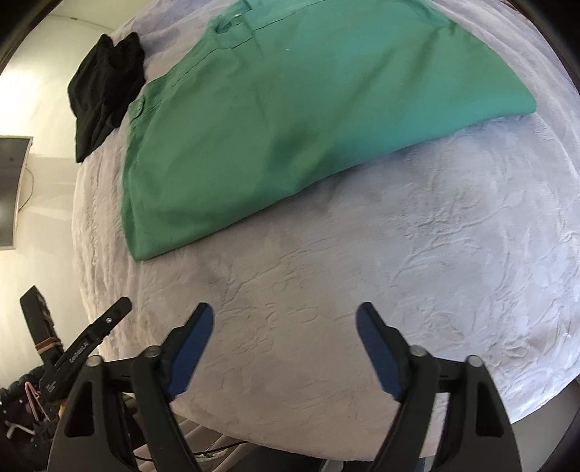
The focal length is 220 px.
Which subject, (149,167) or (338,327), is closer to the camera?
(338,327)

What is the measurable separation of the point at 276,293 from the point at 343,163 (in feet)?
0.381

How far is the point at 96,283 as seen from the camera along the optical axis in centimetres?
38.5

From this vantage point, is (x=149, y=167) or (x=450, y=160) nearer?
(x=450, y=160)

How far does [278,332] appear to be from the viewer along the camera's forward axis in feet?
0.598

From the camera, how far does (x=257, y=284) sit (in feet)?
0.628

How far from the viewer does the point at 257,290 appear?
19.1 centimetres

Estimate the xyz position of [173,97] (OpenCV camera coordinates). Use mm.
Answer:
(-149, -198, 221)

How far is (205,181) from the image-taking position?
187mm

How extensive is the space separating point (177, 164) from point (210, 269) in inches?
4.62

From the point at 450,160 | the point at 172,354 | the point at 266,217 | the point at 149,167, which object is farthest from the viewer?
the point at 149,167

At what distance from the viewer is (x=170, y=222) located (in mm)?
212

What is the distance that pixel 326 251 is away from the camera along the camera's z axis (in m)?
0.167

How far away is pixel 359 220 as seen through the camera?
15.7 cm

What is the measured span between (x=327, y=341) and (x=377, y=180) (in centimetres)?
13.0

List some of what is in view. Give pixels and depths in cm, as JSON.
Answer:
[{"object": "green garment", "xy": [290, 109], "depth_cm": 14.8}]

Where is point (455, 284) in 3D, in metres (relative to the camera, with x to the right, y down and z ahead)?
(0.121, 0.027, 0.124)

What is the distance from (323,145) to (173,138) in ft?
0.617
